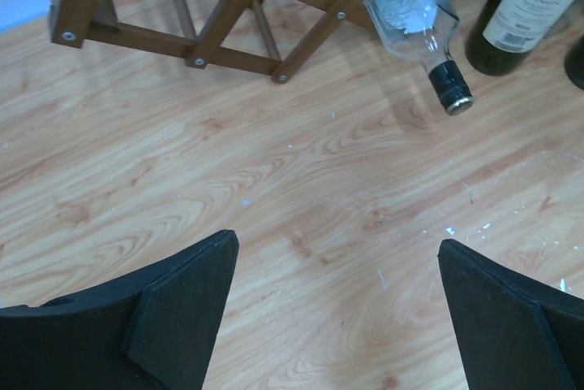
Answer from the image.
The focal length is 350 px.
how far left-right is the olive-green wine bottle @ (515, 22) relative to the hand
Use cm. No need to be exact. In the left-right direction, the olive-green wine bottle @ (515, 22) is displaced from the claw by 17 cm to the right.
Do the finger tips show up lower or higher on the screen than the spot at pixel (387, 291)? The finger tips are higher in the image.
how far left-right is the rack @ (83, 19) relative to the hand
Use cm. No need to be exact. In the left-right direction, the rack @ (83, 19) is displaced from the claw by 20 cm to the left.
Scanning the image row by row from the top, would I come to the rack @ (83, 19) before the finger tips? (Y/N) Y.
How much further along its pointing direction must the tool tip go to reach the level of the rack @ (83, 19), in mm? The gripper's remaining advance to be level with the rack @ (83, 19) is 186 mm.
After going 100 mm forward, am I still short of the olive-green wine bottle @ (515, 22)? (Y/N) Y
